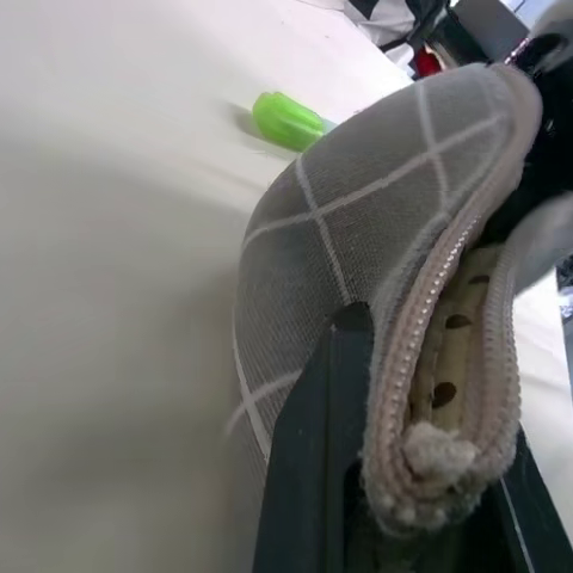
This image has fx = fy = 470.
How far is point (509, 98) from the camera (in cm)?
10.3
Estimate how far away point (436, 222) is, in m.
0.092
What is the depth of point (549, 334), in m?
0.377
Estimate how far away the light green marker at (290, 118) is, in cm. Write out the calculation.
Real size ≈ 2.7 cm
Endpoints: (276, 143), (299, 103)
Size in pixels = sqrt((299 - 276)^2 + (143 - 103)^2) = 46 px
Depth = focal length * real size / size in pixels = 470 * 2.7 / 46 = 27.6 cm
